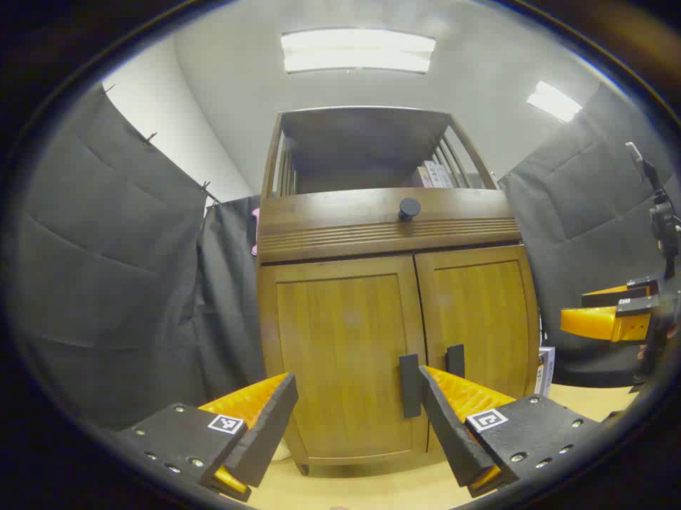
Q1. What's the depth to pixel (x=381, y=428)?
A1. approx. 23 centimeters

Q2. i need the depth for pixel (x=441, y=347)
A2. approx. 26 centimeters

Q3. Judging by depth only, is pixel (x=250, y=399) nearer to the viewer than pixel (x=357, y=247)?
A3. yep

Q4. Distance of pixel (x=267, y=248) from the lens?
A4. approx. 29 centimeters

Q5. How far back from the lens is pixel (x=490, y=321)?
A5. approx. 26 centimeters

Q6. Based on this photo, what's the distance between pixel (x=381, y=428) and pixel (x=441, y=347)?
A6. approx. 17 centimeters

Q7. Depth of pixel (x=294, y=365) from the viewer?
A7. approx. 26 centimeters

